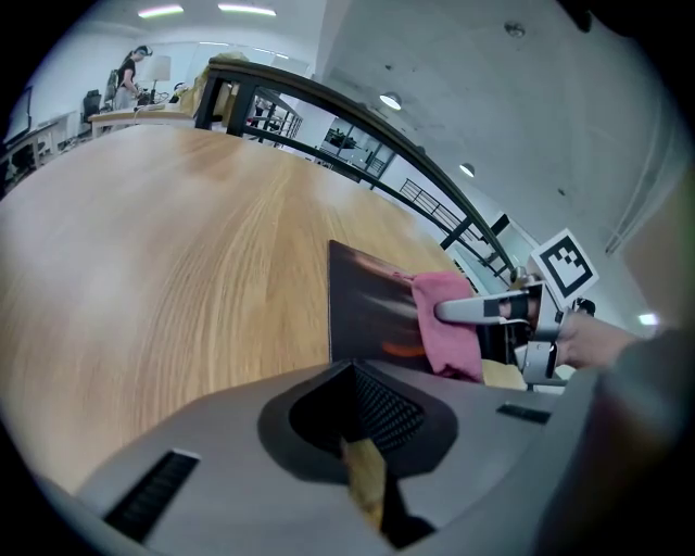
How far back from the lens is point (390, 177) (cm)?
570.4 cm.

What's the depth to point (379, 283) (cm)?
19.7 cm.

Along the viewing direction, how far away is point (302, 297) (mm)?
131 mm.

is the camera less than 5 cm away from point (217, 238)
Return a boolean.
False

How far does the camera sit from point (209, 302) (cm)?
8.8 cm.

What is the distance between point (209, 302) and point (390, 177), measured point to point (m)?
7.069 m.

